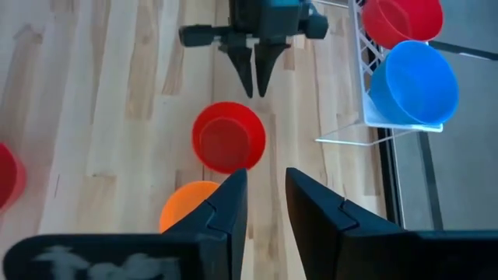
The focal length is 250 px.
1. the blue bowl at (x=414, y=85) how wide
A. 8.4 in
B. 4.7 in
C. 14.9 in
B
2. Quick one: the orange mini bowl at (x=194, y=191) or the red bowl at (x=229, y=137), which is farther out from the camera?
A. the red bowl
B. the orange mini bowl
A
